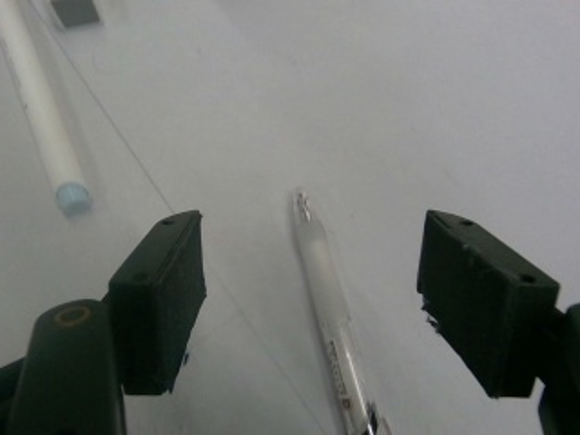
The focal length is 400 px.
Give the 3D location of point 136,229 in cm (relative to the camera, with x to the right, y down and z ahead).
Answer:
(-6.2, 0.5, 15.6)

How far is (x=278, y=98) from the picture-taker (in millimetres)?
183

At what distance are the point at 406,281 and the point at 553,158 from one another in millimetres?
98

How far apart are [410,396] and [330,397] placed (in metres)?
0.030

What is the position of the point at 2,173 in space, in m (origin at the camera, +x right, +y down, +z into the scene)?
(-0.118, -0.018, 0.157)

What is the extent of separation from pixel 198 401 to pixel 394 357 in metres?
0.074

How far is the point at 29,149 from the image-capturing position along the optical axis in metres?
0.162

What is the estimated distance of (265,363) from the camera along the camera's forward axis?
146 mm

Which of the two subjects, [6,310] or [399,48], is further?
[399,48]

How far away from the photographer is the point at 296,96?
0.184m

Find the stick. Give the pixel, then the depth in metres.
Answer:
(44,118), 0.156 metres

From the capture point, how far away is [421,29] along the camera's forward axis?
0.206 meters

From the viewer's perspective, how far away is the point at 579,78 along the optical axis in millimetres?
206

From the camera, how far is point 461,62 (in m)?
0.201

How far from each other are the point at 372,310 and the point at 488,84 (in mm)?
130

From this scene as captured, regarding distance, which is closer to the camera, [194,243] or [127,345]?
[127,345]

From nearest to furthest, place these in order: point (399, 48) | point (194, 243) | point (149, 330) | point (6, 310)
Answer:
point (149, 330), point (194, 243), point (6, 310), point (399, 48)

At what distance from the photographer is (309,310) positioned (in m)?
0.154

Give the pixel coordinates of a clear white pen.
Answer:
(325, 299)
